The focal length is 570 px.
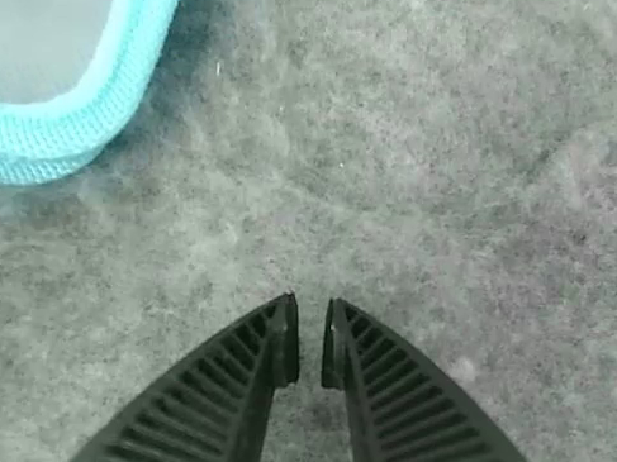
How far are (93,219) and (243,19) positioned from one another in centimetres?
6.1

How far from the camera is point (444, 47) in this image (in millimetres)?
150

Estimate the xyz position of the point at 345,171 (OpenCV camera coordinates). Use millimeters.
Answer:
(9, -15, 143)

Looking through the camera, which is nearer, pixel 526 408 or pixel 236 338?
pixel 236 338

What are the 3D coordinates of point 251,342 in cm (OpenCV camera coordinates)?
(-1.1, 2.2, 11.5)

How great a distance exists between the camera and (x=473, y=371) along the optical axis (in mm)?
141

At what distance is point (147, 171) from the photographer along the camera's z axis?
13.8 cm

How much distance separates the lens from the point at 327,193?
14.2cm

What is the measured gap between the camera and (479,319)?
5.61 inches

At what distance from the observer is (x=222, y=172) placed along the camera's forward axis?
140 millimetres

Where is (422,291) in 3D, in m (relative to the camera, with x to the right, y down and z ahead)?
(0.029, 0.015, 0.142)

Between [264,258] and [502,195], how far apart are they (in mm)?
64

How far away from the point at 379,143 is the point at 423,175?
14mm

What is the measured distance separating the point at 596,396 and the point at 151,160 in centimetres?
12.6

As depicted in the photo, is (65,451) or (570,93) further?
(570,93)

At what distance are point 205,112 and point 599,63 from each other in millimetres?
108

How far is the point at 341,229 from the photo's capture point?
0.14 m

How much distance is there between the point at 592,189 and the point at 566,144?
14 mm

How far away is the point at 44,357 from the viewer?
132 millimetres

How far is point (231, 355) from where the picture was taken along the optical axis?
0.11 meters
